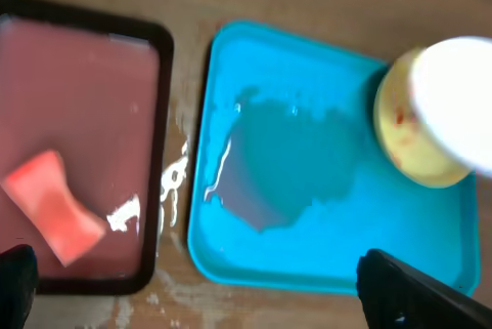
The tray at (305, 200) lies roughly thirty-four centimetres from the fingertips.
